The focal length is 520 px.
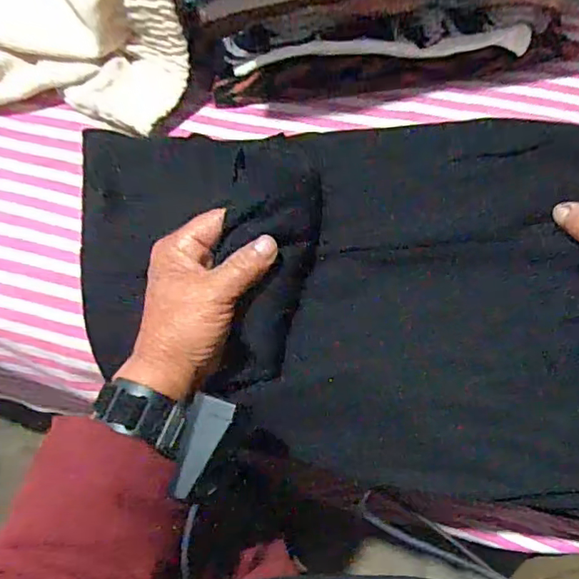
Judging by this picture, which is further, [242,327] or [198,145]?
[198,145]

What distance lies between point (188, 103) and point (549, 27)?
31.7 centimetres

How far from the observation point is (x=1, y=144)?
0.56 m

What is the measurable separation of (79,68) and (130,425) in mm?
325

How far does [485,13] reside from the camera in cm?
47.8

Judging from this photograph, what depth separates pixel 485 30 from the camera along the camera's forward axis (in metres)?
0.48

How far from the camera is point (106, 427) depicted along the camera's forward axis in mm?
335

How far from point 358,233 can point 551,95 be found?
221mm

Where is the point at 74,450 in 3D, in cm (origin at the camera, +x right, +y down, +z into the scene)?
(-12.6, 10.1, 32.4)

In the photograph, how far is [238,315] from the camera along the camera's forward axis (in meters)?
0.39

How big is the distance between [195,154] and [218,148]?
1.9 cm

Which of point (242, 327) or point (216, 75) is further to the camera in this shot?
point (216, 75)

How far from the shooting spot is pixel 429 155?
445 millimetres

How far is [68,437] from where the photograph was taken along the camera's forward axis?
1.068ft

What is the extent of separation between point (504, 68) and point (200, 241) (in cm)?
31.7

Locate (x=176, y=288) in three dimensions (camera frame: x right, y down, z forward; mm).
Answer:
(-69, 5, 362)

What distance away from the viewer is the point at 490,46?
487 millimetres

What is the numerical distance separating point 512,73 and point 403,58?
98 mm

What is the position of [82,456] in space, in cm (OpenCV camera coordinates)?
(-12.3, 10.5, 32.5)

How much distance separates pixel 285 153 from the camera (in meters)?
0.46
